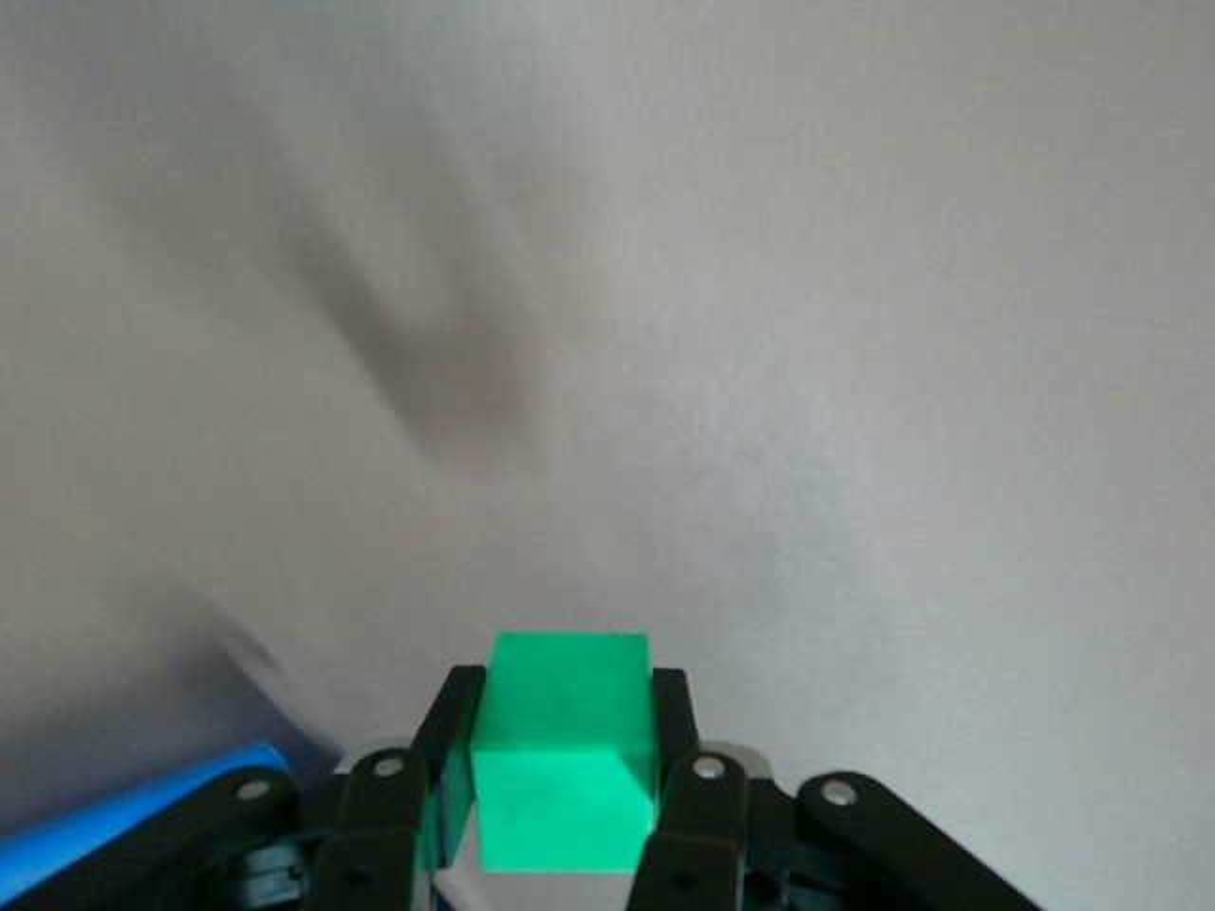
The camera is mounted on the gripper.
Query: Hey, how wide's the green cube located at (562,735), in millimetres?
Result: 32 mm
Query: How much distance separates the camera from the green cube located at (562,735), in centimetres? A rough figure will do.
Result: 13 cm
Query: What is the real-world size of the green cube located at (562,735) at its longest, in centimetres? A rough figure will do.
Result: 4 cm
